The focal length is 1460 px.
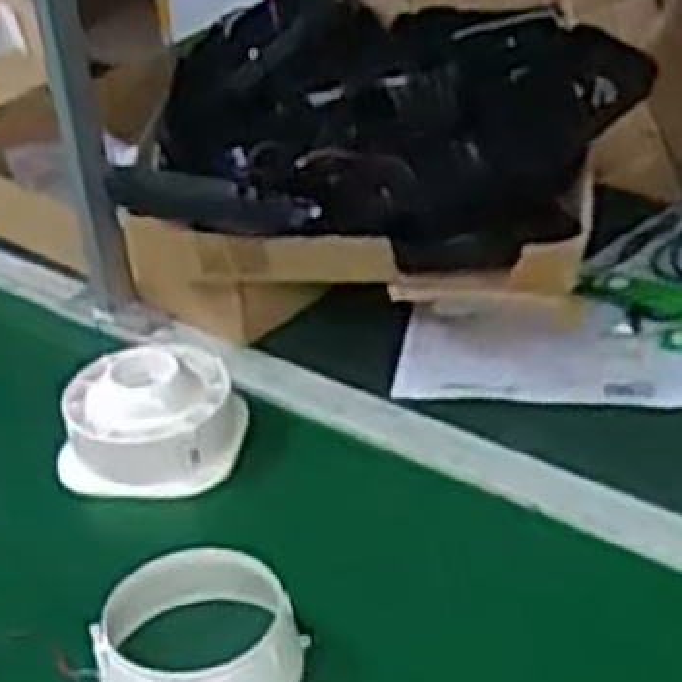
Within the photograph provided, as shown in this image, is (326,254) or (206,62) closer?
(326,254)

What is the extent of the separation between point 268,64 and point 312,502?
43.2 cm

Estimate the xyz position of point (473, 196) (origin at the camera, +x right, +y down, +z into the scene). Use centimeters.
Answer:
(10.6, -11.6, 116.3)

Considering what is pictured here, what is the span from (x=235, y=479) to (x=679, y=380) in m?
0.343

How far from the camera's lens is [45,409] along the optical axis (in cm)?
112.9

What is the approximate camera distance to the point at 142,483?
107.2 cm

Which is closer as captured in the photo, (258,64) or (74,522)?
(74,522)

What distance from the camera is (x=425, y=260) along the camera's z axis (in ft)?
3.885

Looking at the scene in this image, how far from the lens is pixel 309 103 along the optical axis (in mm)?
1253

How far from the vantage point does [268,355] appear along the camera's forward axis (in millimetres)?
1183

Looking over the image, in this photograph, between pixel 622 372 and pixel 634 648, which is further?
pixel 622 372

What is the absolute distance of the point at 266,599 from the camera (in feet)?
3.098

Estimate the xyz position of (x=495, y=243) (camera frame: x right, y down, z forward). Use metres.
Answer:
(0.126, -0.080, 1.191)

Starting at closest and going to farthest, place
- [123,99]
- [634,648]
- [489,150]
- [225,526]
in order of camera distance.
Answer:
[634,648]
[225,526]
[489,150]
[123,99]

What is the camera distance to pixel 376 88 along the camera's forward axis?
4.067 feet

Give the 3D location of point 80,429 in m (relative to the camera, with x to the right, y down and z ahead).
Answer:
(-0.192, 0.065, 1.084)

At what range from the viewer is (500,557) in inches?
38.47

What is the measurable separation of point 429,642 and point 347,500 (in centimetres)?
11.7

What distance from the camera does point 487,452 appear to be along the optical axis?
42.02 inches

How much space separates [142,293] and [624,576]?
17.95 inches

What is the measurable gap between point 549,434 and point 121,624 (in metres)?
0.353

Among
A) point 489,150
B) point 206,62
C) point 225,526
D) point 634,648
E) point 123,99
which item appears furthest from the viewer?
point 123,99

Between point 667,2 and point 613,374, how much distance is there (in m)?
1.421
